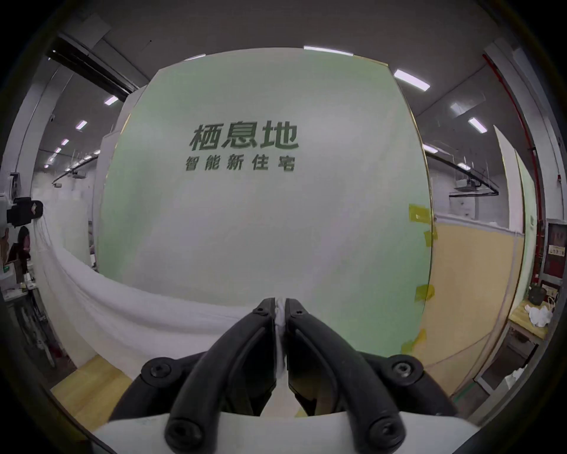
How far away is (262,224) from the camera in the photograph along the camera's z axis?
376 millimetres

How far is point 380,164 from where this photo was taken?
386 millimetres

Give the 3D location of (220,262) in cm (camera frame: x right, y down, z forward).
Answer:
(-14.8, 8.3, 36.9)

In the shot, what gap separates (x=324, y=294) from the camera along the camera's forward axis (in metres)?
0.361

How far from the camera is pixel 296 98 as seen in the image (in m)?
0.406

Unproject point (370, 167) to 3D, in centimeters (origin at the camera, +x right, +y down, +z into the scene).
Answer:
(22.9, -15.9, 38.6)

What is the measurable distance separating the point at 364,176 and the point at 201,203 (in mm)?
417

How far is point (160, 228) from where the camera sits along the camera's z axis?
37.6 centimetres

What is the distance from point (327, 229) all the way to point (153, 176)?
0.514 m

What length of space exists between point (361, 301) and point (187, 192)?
1.695 ft

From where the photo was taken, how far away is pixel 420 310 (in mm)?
350

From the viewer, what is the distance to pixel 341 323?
0.354 metres

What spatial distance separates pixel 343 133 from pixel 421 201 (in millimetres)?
302

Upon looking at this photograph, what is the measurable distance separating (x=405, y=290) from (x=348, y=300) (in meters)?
0.174

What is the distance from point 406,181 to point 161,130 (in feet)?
2.569

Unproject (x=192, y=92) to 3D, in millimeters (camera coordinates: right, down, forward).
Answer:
(-325, -481, 413)

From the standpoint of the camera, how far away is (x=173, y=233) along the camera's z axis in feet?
1.229

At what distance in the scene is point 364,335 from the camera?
1.147 feet
